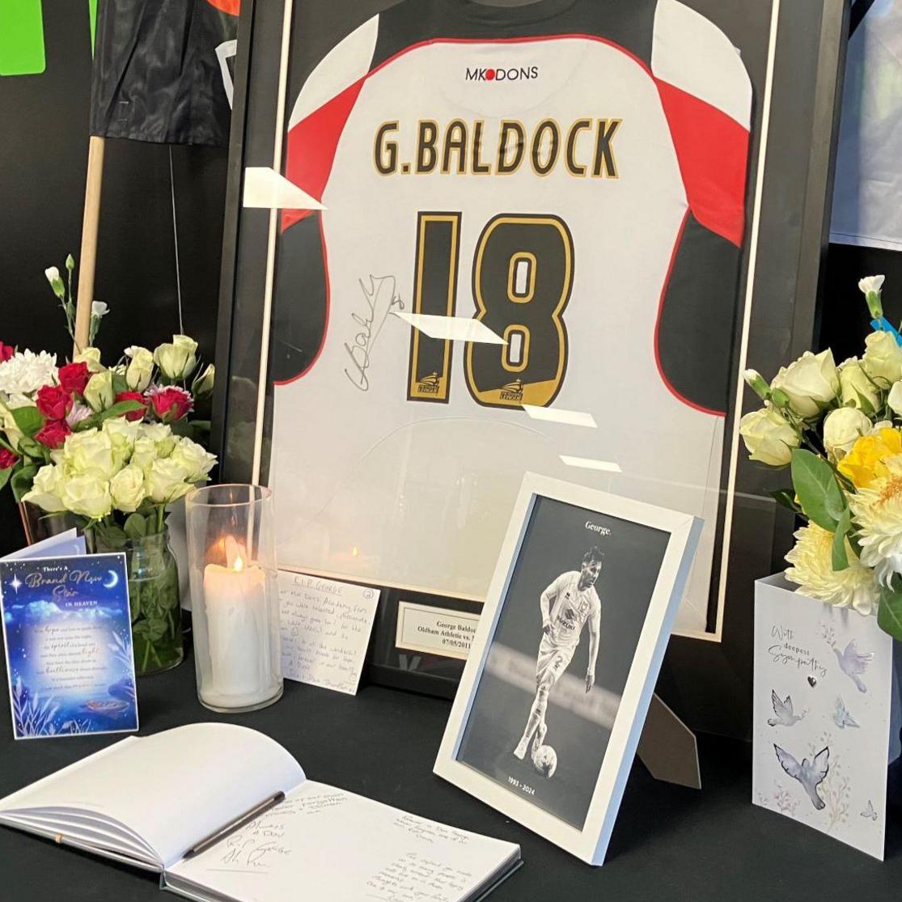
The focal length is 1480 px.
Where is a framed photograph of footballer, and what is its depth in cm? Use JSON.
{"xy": [568, 658], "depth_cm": 129.6}
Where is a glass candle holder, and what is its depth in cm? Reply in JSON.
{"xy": [234, 597], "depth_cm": 147.4}
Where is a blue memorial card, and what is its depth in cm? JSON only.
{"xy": [68, 645], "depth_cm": 147.4}
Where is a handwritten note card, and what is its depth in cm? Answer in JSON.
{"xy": [820, 713], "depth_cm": 122.9}
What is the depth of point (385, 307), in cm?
157.3
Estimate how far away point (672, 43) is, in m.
1.418
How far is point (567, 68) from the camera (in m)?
1.468
